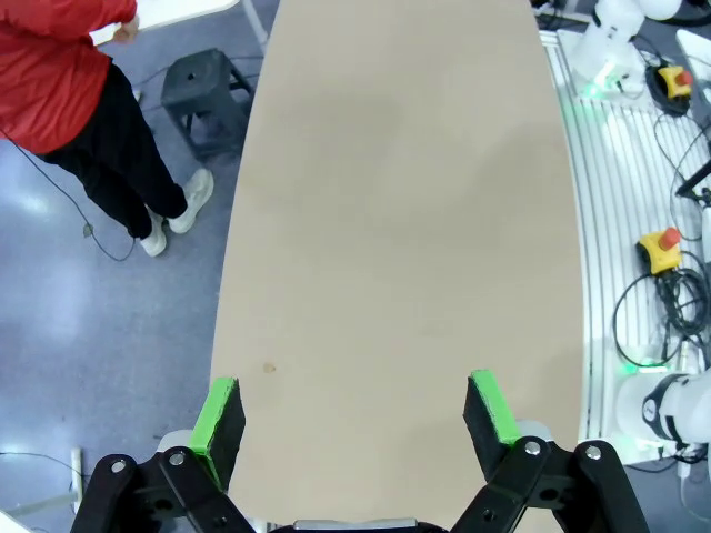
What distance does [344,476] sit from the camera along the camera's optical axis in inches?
22.24

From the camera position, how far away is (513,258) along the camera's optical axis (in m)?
0.610

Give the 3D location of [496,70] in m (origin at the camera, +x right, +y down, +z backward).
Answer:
(0.281, -0.404, -0.697)

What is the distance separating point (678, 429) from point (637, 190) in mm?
543

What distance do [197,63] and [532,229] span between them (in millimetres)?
1471

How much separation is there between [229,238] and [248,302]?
0.123 m

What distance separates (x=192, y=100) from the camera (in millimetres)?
1387

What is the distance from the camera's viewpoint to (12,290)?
1.792 m

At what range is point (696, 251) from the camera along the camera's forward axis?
2.270ft

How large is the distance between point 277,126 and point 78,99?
61.1 centimetres

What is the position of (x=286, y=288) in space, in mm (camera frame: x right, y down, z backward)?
(-111, 23, -647)

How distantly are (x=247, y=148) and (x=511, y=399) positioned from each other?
0.638 metres

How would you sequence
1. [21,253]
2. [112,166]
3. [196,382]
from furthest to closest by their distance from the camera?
1. [21,253]
2. [196,382]
3. [112,166]

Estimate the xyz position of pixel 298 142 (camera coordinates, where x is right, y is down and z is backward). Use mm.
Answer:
(-103, -241, -709)

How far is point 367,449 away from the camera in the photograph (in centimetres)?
57.2

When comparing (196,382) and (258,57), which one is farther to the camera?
(258,57)

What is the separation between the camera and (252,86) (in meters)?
1.813

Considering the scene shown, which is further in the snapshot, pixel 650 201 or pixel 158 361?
pixel 158 361

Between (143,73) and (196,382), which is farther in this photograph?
(143,73)

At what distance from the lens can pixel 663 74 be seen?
74.3 cm

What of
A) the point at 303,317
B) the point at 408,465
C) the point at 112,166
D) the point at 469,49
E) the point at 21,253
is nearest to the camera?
the point at 408,465

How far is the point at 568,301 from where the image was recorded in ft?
1.911

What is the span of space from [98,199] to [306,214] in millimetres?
1005
